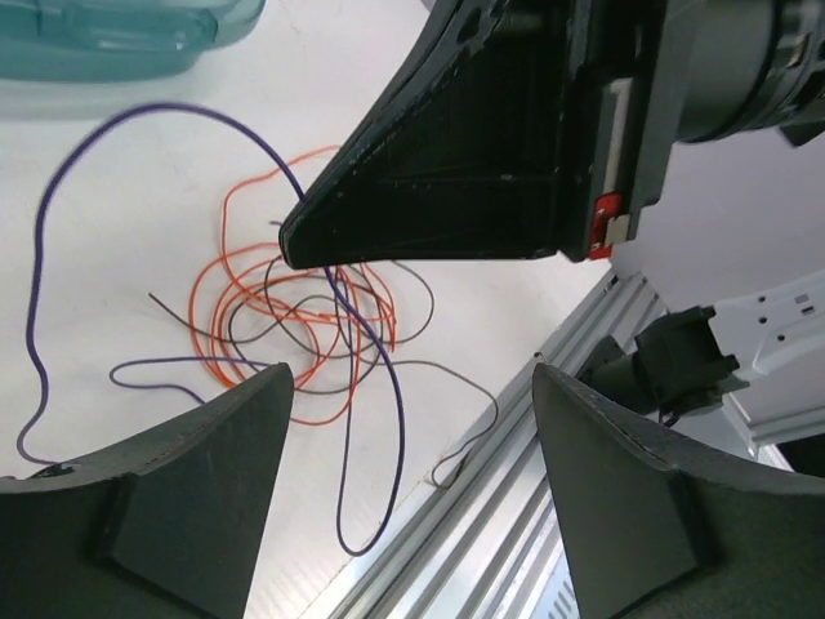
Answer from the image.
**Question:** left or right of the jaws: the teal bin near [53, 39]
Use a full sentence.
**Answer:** Aligning the TCP with the teal bin near [53, 39] requires a shift to the left.

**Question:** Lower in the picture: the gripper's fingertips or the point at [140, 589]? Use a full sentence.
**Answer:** The point at [140, 589] is lower in the picture.

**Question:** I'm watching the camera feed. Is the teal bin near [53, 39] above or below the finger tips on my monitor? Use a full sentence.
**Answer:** The teal bin near [53, 39] appears above the finger tips in the camera image.

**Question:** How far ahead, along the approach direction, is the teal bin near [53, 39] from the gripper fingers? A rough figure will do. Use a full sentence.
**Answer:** The axial distance from the jaws to the teal bin near [53, 39] is 8in.

